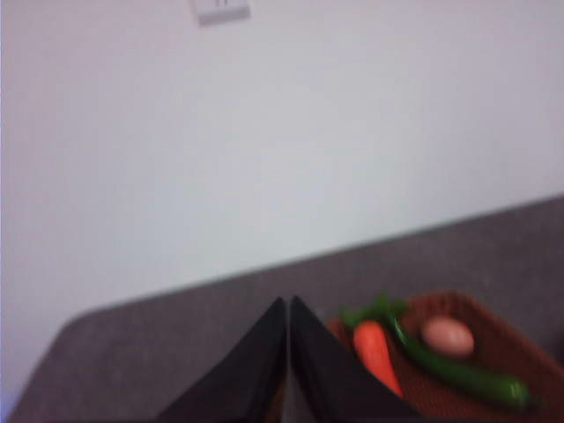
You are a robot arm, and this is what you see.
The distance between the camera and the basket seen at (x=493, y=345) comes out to 44.5 cm.
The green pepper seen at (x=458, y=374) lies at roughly 42.1 cm from the camera.
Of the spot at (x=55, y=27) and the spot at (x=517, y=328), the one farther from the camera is the spot at (x=55, y=27).
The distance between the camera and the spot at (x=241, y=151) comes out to 72.4 cm.
